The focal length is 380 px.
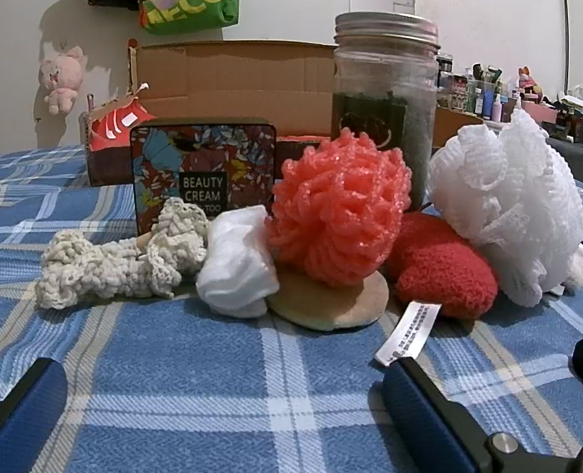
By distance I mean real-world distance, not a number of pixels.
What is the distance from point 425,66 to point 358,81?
0.117 feet

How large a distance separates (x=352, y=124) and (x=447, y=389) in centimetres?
13.1

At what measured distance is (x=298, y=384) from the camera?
110mm

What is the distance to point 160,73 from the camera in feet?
1.528

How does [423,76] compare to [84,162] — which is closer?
[423,76]

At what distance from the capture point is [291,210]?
0.417 ft

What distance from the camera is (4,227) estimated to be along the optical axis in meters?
0.199

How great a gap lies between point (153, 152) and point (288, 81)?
1.290 ft

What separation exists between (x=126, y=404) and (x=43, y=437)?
1.05 inches

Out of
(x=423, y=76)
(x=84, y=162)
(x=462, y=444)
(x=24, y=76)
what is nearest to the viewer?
(x=462, y=444)

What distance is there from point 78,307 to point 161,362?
0.163 ft

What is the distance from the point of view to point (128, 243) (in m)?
0.154

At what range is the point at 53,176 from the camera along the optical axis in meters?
0.324

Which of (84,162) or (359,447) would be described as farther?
(84,162)

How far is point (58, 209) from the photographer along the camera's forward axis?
0.228 meters

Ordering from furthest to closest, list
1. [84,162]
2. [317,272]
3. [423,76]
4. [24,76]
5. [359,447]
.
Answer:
[24,76] → [84,162] → [423,76] → [317,272] → [359,447]

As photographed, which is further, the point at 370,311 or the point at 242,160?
the point at 242,160

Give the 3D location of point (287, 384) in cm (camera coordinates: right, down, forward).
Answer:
(0.0, 4.5, 11.0)

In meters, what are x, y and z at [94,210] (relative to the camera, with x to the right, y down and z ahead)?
(-0.130, -0.018, 0.231)

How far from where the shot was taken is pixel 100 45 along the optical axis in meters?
1.164

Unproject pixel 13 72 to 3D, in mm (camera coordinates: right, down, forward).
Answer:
(-1052, -674, 1107)

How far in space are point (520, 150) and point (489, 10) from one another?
1.820m

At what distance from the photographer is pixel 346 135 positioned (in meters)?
0.152
